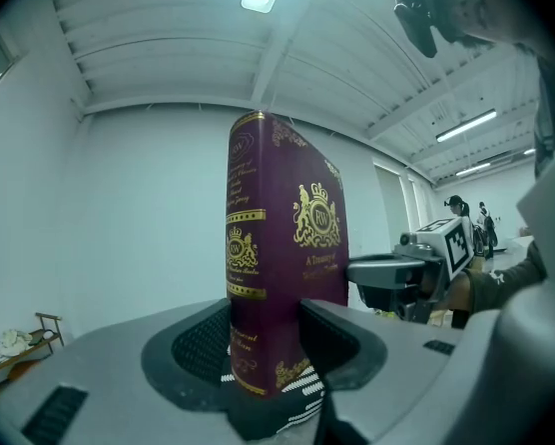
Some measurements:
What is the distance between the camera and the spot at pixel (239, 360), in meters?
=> 0.078m
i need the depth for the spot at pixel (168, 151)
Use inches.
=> 44.7in
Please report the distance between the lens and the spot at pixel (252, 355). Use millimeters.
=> 74mm
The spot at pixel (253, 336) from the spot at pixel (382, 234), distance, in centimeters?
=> 264.1cm
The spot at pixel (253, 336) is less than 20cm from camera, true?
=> yes
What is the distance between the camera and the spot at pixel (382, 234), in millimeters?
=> 2125mm
